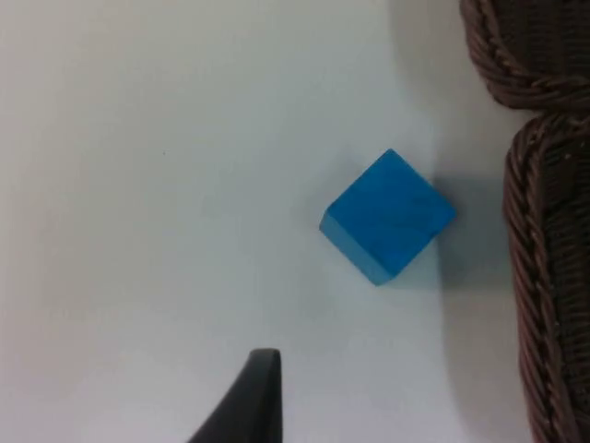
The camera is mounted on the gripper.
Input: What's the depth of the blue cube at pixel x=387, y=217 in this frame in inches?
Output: Estimated at 11.3 inches.
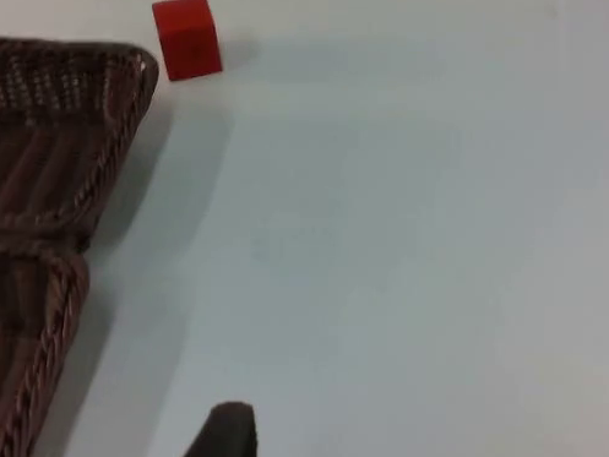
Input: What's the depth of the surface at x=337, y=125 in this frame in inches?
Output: Estimated at 24.0 inches.
